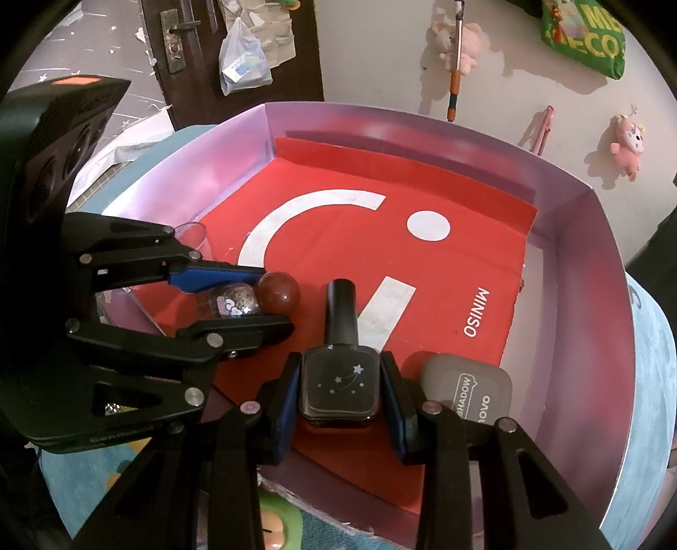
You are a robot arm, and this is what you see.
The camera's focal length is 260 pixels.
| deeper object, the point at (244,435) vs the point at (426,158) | The point at (426,158). |
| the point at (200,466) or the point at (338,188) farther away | The point at (338,188). |
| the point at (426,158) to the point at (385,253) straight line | 9.1 centimetres. |
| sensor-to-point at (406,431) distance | 7.0 centimetres. |
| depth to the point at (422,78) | 76.2 centimetres. |
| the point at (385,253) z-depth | 17.0 centimetres. |
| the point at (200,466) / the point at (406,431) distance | 6.8 centimetres. |
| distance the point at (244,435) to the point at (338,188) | 20.0 centimetres. |
